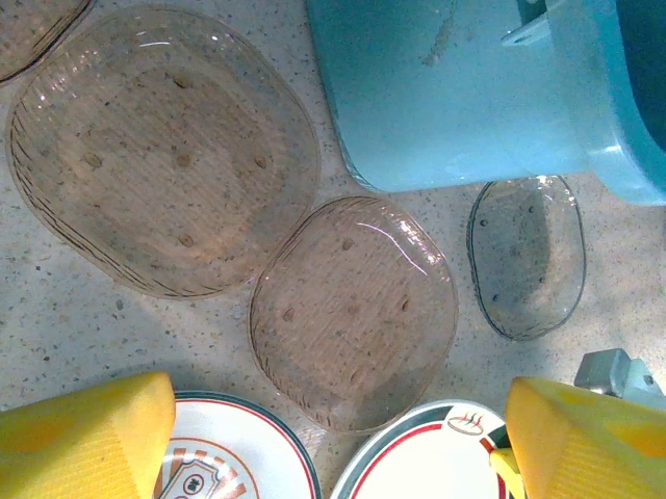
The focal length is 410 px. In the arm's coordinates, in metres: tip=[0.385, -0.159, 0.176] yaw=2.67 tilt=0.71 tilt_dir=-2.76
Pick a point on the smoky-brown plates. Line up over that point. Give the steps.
Smoky-brown plates: pixel (167, 156)
Spot straight below the gripper: (202, 317)
Error right in the image ≈ -0.022 m
Error up in the image ≈ 0.091 m
Image right, in the arm's axes = (cos(yaw), sin(yaw)) = (cos(2.67), sin(2.67)) = (-0.891, 0.454)
Image up, in the arm's axes = (-sin(yaw), cos(yaw)) = (-0.454, -0.891)
Move = error right × image right + error up × image up = -0.022 × (-0.891, 0.454) + 0.091 × (-0.454, -0.891) = (-0.022, -0.091) m
Goal = tip + move = (0.385, -0.159) + (-0.022, -0.091) = (0.363, -0.250) m
Length of the move = √((-0.022)² + (-0.091)²) = 0.094 m
Lined up to begin with (within 0.02 m)? 0.094 ≥ 0.02, so no
